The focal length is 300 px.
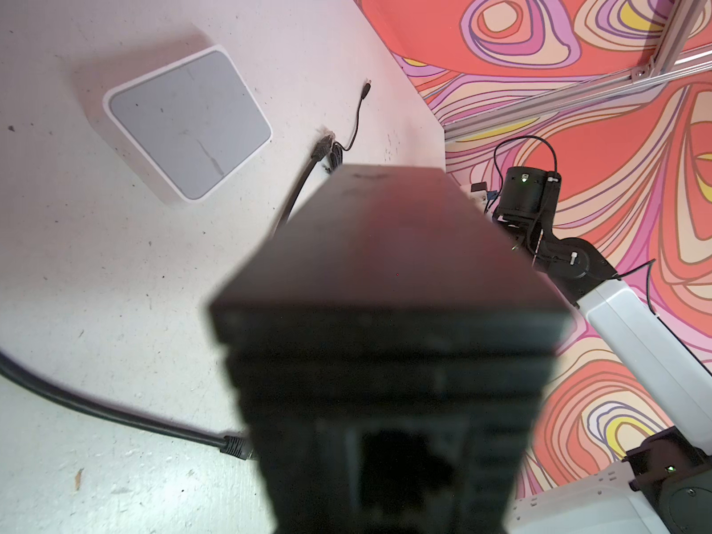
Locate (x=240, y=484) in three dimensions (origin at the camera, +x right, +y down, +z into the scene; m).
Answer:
(-0.091, 0.162, 0.252)

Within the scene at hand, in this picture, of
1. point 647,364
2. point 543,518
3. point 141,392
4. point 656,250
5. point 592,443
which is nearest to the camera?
point 141,392

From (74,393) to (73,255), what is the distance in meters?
0.069

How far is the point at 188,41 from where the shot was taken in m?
0.236

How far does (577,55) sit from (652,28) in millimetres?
116

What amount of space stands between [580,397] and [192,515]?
710mm

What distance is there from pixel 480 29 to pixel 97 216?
0.621 m

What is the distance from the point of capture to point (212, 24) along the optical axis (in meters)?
0.253

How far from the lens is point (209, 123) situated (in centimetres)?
22.3

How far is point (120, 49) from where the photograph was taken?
7.96 inches

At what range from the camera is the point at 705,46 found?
496 millimetres

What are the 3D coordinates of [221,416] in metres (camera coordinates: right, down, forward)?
(-0.101, 0.107, 0.242)

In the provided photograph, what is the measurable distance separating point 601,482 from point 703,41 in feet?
2.460

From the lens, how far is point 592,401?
0.582 metres

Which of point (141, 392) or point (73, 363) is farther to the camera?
point (141, 392)

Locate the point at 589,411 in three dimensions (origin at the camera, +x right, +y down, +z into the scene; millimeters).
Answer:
(496, 286, 585)

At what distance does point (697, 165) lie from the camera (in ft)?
1.676

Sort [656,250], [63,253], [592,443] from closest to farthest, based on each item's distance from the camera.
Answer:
[63,253] < [656,250] < [592,443]

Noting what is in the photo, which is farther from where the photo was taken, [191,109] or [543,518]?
[543,518]

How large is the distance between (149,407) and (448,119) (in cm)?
82.0

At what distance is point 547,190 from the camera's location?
1.149 feet

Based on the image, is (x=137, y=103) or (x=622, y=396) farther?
(x=622, y=396)

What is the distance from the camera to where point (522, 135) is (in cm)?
70.6
